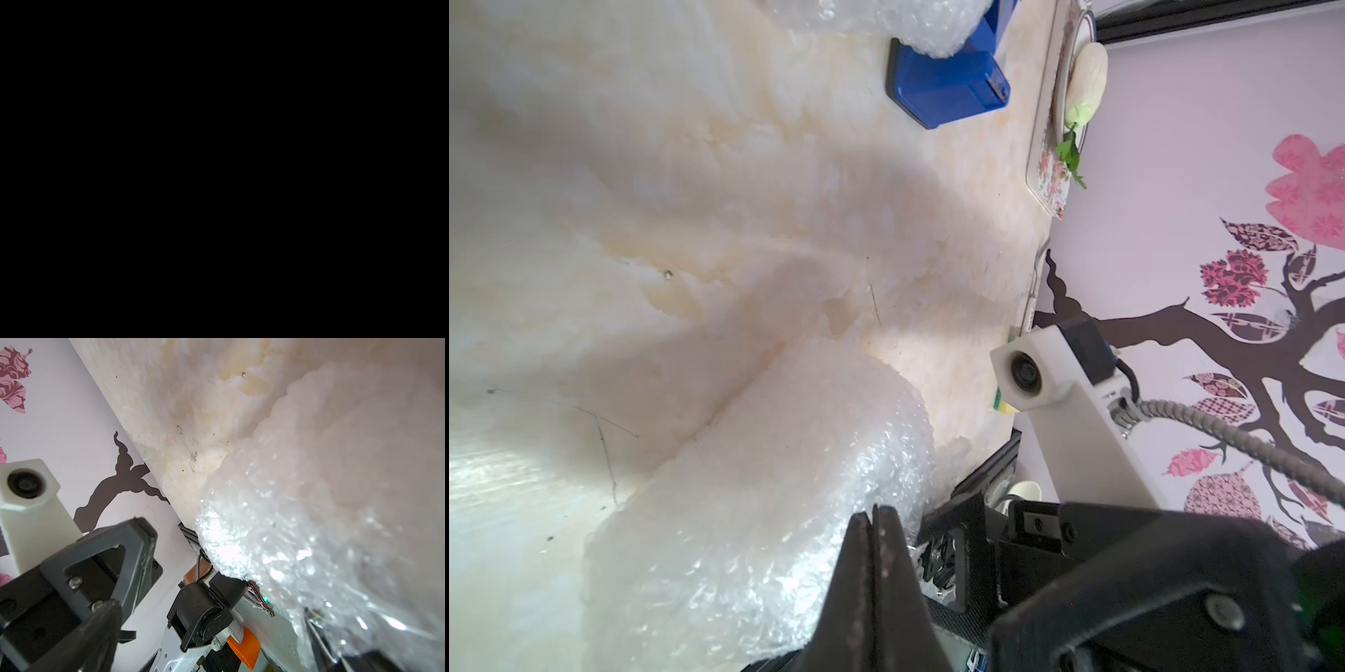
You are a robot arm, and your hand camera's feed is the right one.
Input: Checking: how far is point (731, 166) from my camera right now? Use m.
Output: 0.161 m.
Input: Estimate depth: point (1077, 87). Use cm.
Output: 55.2 cm.
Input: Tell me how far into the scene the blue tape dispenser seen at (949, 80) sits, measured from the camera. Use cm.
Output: 22.7 cm.
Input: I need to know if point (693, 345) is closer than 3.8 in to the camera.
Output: No.
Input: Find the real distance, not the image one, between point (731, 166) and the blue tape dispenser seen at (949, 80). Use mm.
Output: 145 mm.
